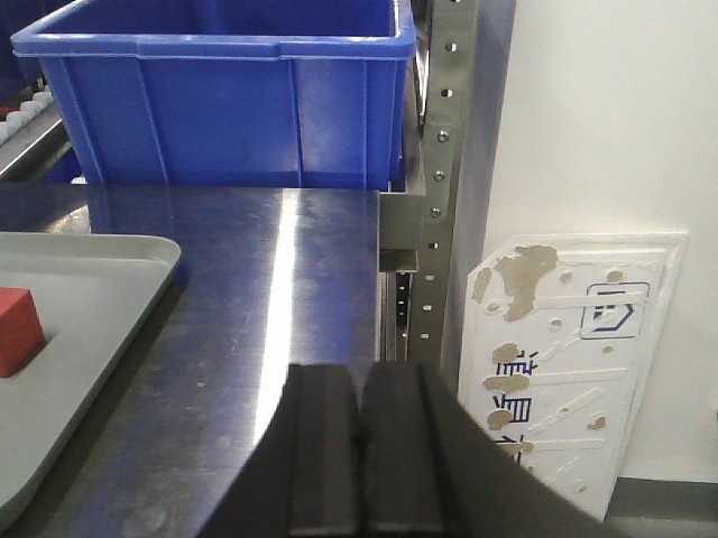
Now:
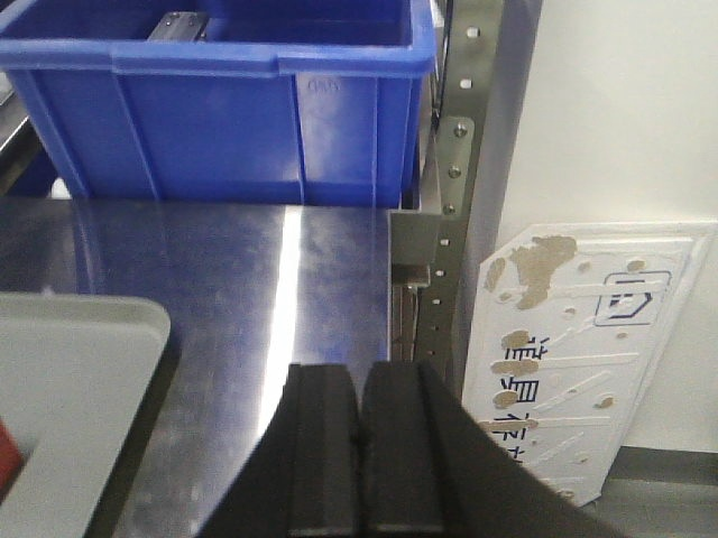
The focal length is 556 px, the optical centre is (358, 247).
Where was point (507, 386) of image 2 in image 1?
[500, 404]
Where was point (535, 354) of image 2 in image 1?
[526, 369]
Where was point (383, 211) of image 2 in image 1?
[373, 191]
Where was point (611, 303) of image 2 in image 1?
[595, 315]
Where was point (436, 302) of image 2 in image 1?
[427, 308]
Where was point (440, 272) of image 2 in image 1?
[429, 277]
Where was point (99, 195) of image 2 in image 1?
[114, 182]
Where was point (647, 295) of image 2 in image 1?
[629, 306]
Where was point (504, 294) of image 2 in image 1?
[492, 305]
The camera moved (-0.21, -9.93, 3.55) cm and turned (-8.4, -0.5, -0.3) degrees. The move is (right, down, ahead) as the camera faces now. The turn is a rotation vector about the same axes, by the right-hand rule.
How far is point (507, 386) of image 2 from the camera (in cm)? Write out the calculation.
Match in image 1: (500, 404)
Lens distortion: small
Corrected for the turn = (500, 404) rotated by (8.4, 0.5, 0.3) degrees = (500, 320)
Shift in y = 320 - 386 = -66 px
Pixels from centre = 320 - 247 = 73 px
Depth = (focal length · move down - pixels from centre · move ahead) / shift = (556 · (-9.93) - 73 · 3.55) / (-66) = (-5521.08 - 259.15) / (-66) = -5780.23 / (-66) = 87.6 cm
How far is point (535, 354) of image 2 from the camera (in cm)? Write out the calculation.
Match in image 1: (526, 369)
Lens distortion: small
Corrected for the turn = (526, 369) rotated by (8.4, 0.5, 0.3) degrees = (527, 287)
Shift in y = 287 - 354 = -67 px
Pixels from centre = 287 - 247 = 40 px
Depth = (focal length · move down - pixels from centre · move ahead) / shift = (556 · (-9.93) - 40 · 3.55) / (-67) = (-5521.08 - 142) / (-67) = -5663.08 / (-67) = 84.5 cm
